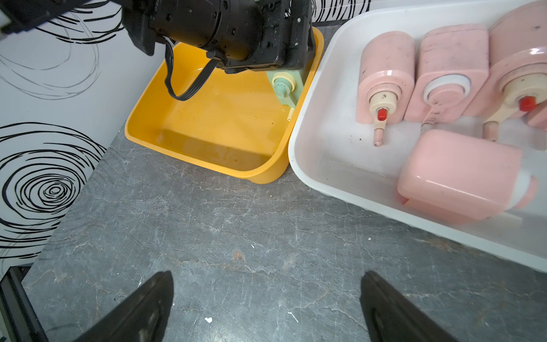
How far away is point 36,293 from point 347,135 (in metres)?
0.672

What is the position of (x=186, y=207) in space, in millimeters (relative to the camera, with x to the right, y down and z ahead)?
(-155, 61, 341)

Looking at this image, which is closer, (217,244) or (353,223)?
(353,223)

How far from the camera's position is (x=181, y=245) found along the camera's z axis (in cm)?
31.6

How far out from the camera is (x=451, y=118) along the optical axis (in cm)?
23.7

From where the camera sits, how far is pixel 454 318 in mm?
191

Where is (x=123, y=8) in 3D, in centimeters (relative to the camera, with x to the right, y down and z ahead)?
(-12.3, -12.3, 15.3)

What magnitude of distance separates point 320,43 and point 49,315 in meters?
0.655

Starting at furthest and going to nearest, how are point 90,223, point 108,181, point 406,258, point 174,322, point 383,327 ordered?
point 108,181 → point 90,223 → point 174,322 → point 406,258 → point 383,327

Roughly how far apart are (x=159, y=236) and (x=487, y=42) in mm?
485

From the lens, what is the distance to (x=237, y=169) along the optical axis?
13.03 inches

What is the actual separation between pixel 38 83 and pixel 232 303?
61.3cm

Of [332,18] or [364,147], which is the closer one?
[364,147]

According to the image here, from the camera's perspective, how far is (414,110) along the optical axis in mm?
243

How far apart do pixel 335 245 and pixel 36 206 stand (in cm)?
70.0

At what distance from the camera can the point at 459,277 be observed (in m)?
0.200

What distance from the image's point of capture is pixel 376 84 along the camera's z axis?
21.5 centimetres

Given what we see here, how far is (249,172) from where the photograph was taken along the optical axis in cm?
23.7

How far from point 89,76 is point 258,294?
25.29 inches

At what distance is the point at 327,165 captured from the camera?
28.1 centimetres

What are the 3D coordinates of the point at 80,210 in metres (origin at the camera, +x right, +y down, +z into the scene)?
(-0.453, 0.086, 0.440)

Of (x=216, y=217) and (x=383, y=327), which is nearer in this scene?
(x=383, y=327)

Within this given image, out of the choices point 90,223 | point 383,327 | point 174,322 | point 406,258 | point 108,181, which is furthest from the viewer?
point 108,181
